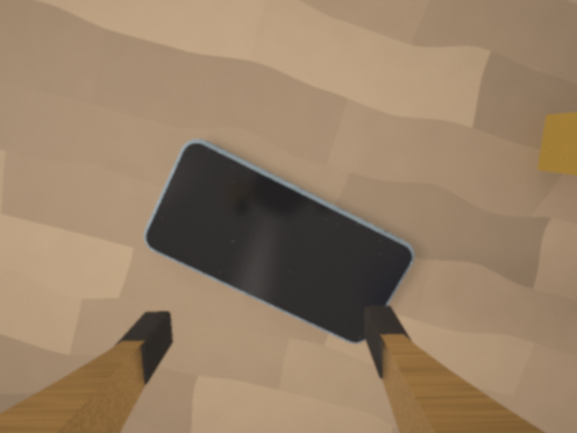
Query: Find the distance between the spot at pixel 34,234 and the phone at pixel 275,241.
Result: 5.8 inches
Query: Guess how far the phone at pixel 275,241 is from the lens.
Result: 7.9 inches
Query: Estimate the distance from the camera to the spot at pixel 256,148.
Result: 7.7 inches
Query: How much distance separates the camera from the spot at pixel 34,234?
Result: 8.2 inches
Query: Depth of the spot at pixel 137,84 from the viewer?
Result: 7.4 inches
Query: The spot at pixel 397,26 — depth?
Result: 7.1 inches
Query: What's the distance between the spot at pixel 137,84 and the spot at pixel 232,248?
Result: 4.2 inches
